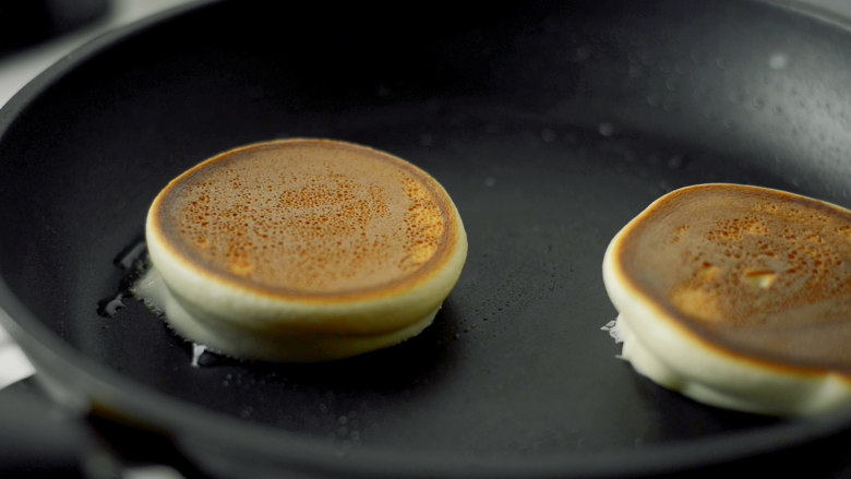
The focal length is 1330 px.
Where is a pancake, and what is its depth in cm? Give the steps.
Pixel: (301, 250)
Edge pixels: (151, 256), (465, 243)
Size in the image = √((465 - 151)² + (256 - 243)²) = 314 px
Real size ≈ 8.8 cm
Depth = focal length × real size / size in the image = 1330 × 8.8 / 314 = 37.3 cm
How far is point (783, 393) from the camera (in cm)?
33.7
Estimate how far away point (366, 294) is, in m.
0.356
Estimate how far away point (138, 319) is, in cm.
38.1
